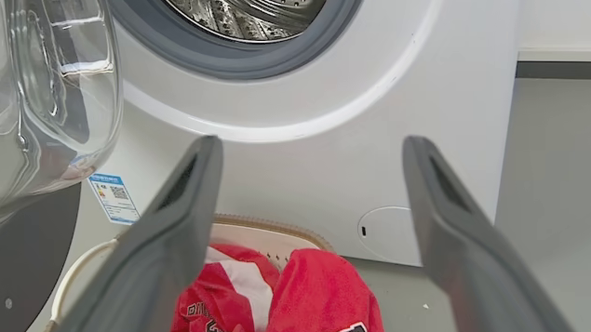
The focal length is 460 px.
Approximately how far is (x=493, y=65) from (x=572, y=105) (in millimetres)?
651

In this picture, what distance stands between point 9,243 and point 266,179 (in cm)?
32.9

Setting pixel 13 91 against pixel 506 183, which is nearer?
pixel 13 91

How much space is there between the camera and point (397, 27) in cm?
44.4

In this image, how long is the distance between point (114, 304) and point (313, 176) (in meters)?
0.52

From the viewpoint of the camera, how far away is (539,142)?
86.4cm

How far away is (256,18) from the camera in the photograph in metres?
0.87

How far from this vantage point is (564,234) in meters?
0.69

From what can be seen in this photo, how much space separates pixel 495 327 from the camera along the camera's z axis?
0.230ft

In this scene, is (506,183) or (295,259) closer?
(295,259)

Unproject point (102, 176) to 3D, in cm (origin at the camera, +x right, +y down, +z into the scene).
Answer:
(-29.9, 1.5, 71.5)

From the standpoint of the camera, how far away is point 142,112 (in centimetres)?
60.4

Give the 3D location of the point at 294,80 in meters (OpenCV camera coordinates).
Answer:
(-0.002, -0.100, 0.523)

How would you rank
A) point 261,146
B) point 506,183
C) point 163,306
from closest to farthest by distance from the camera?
point 163,306
point 261,146
point 506,183

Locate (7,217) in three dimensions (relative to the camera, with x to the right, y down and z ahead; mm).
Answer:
(-204, 36, 329)

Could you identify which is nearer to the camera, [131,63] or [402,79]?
[402,79]

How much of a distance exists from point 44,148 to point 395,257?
1.572 feet

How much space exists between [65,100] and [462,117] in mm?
369

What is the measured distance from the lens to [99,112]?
1.167 feet

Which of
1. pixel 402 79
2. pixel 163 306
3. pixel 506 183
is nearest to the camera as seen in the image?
pixel 163 306

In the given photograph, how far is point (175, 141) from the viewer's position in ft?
2.02

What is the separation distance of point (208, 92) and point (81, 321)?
1.716ft

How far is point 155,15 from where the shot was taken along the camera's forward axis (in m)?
0.56
